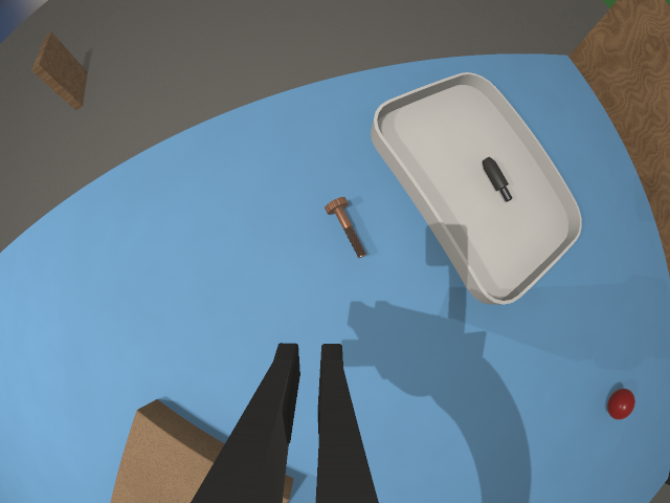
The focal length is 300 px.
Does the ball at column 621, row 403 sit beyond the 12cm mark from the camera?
Yes.
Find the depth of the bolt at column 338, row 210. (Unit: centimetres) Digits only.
23.5
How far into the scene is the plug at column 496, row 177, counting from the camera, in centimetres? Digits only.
24.3
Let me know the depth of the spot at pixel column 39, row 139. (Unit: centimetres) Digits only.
104.6
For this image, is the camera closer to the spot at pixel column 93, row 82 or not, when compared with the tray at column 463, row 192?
No.
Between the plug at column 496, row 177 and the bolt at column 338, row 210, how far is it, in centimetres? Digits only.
15.3
